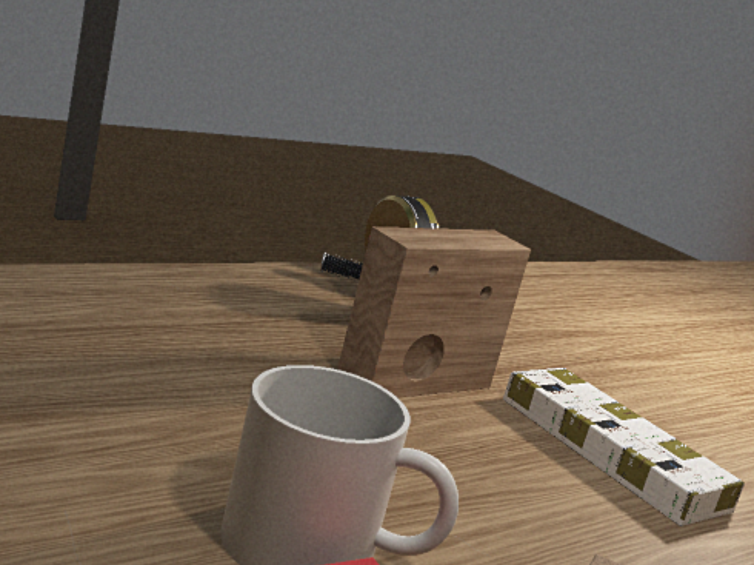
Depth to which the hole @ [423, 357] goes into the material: 1.3 centimeters
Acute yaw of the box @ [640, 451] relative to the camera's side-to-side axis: 54 deg
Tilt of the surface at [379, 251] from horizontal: 90 deg
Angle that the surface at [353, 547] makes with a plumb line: 0 deg
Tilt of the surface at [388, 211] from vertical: 0 deg
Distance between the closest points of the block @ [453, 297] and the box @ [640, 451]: 1.9 centimeters
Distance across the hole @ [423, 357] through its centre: 3.8 centimeters
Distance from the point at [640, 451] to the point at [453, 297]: 17.1 centimeters
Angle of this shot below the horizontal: 18 deg
